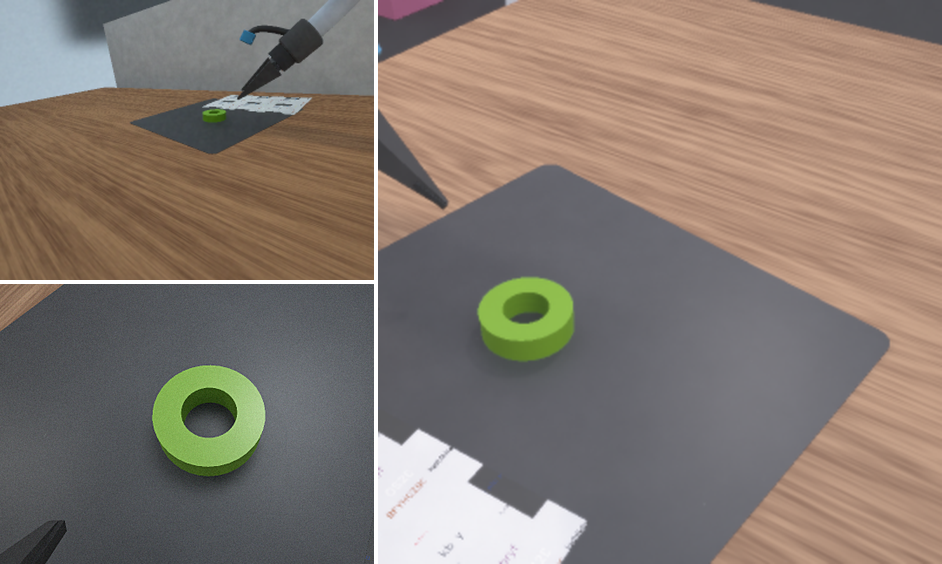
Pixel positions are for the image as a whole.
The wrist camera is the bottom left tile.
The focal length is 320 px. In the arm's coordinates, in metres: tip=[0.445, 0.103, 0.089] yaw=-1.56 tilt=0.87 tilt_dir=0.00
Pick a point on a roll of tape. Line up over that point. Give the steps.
Roll of tape: at (203, 392)
Going straight down, the gripper lands at: (220, 543)
Error right in the picture ≈ -0.014 m
Error up in the picture ≈ 0.082 m
Picture right, in the arm's axes = (cos(yaw), sin(yaw)) = (cos(-1.56), sin(-1.56)) = (0.011, -1.000)
Picture up, in the arm's axes = (-sin(yaw), cos(yaw)) = (1.000, 0.011)
Move = error right × picture right + error up × picture up = -0.014 × (0.011, -1.000) + 0.082 × (1.000, 0.011) = (0.082, 0.015) m
Target = tip + move = (0.445, 0.103) + (0.082, 0.015) = (0.527, 0.118) m
Distance to move = √(0.082² + 0.015²) = 0.083 m
Lined up already (within 0.02 m)? 0.083 ≥ 0.02, so no
